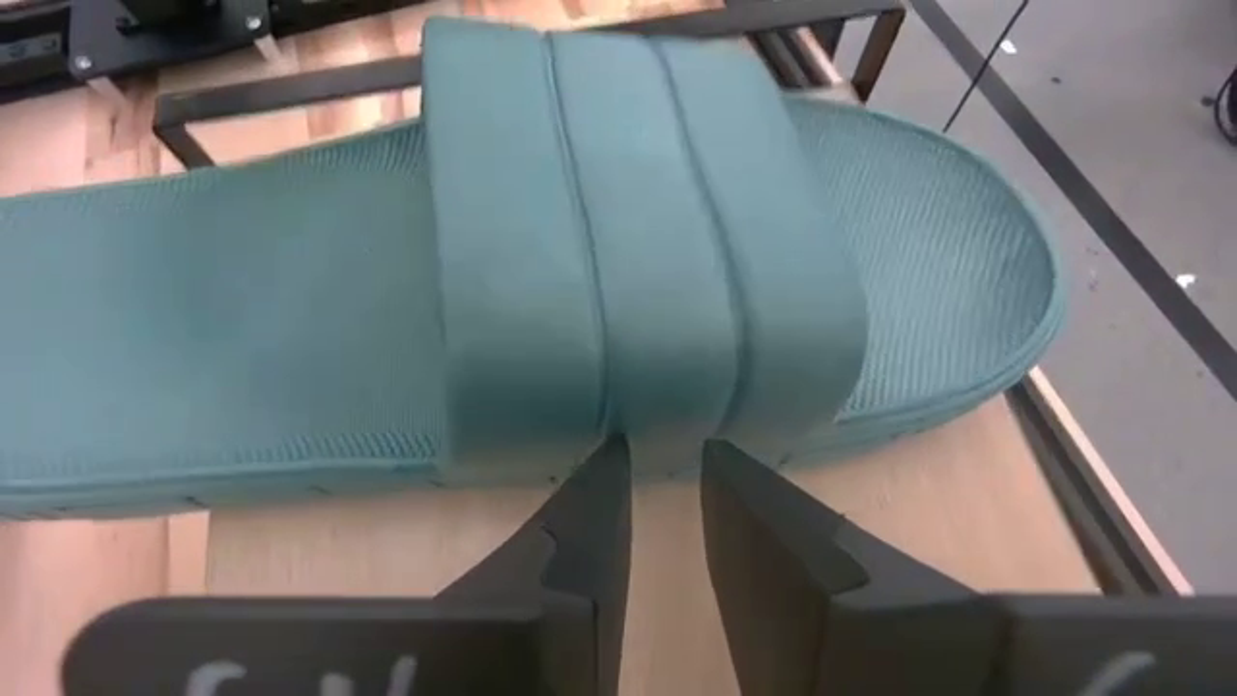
Q1. How much distance separates the camera from the inner teal slide at (x=660, y=252)?
A1. 10.7 cm

Q2. What gripper opening do I need for the ribbed strap at (x=654, y=318)?
A2. 7.0 cm

